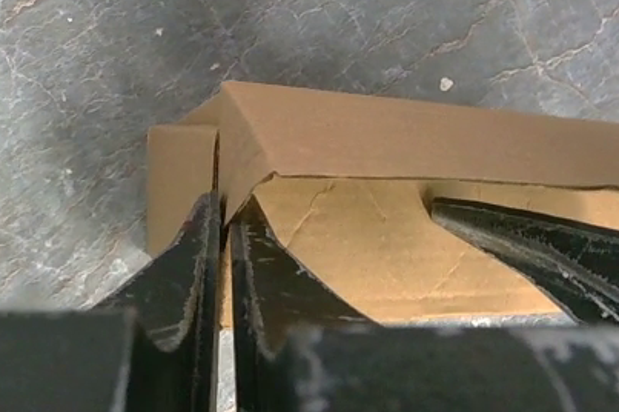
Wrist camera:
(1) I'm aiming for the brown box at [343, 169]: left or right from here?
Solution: Right.
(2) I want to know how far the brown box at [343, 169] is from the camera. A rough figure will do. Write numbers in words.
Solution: One hundred nineteen millimetres.
